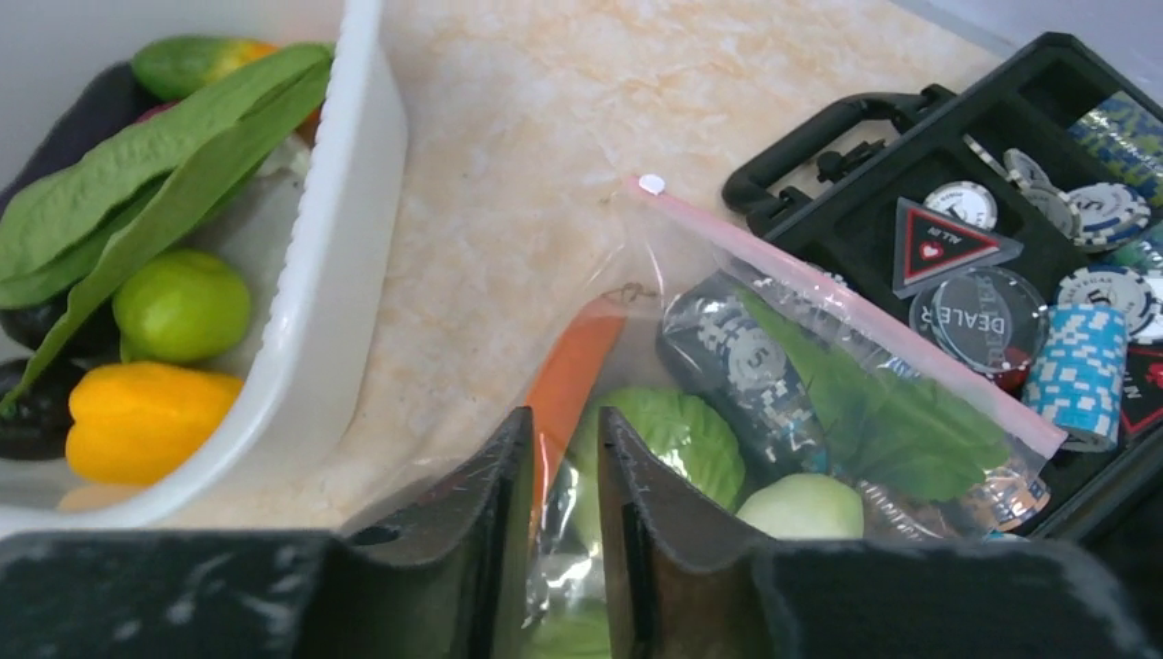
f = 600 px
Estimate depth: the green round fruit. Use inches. The depth is 13.3 inches.
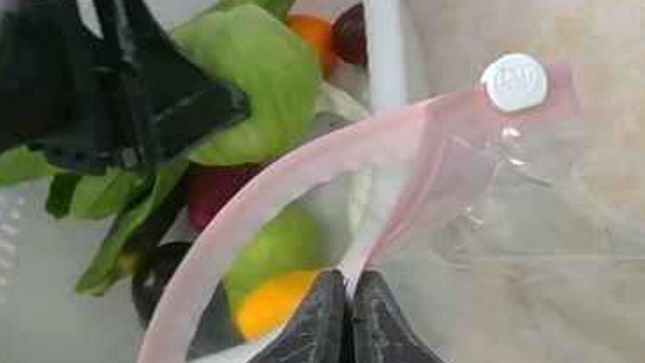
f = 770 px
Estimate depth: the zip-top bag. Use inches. The depth is 14.8 inches.
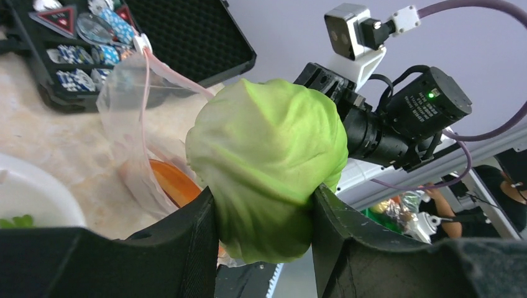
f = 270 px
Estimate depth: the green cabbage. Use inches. The depth is 4.3 inches.
